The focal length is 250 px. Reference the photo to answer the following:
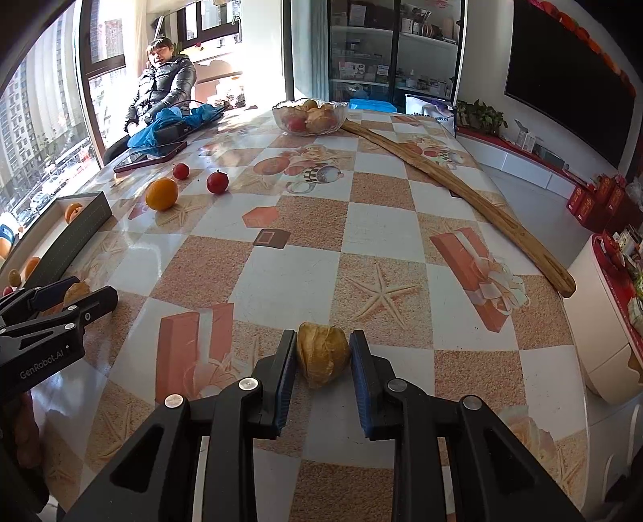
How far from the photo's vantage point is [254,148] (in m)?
0.309

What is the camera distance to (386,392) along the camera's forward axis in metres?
0.073

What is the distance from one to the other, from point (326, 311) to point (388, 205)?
4.80 inches

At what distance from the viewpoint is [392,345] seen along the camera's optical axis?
12.6cm

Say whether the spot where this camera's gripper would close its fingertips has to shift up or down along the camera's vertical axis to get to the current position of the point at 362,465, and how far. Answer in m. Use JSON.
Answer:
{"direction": "down", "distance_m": 0.049}

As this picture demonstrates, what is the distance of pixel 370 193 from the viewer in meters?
0.224

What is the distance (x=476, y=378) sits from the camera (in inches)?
4.32

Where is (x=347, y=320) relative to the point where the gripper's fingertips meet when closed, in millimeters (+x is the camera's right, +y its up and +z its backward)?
(12, 11, -7)

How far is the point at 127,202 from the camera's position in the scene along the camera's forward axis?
233mm

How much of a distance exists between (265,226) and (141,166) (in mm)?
335

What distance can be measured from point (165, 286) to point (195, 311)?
37 millimetres

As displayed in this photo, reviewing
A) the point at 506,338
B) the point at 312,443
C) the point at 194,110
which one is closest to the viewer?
the point at 312,443

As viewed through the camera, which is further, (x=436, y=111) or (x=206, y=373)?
(x=436, y=111)

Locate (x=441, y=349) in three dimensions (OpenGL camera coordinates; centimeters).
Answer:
(6.5, -4.2, -12.3)

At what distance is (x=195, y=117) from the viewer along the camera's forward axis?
40.1cm

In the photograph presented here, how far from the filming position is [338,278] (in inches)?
6.16

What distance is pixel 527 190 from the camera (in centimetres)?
142.8

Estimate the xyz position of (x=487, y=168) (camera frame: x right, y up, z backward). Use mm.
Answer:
(1283, 834, -1517)

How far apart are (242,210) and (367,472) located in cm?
21.0

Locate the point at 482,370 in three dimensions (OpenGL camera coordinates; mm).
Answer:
(90, -54, -112)

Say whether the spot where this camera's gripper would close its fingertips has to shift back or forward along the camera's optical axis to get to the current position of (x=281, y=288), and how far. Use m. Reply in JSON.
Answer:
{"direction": "forward", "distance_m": 0.022}

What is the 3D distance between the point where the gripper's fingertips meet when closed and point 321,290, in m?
0.034

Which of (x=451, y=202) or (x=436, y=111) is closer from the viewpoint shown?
(x=451, y=202)

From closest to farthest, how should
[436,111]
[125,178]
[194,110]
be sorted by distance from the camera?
1. [125,178]
2. [194,110]
3. [436,111]

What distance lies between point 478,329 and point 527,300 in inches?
2.31

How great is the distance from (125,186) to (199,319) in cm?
31.1
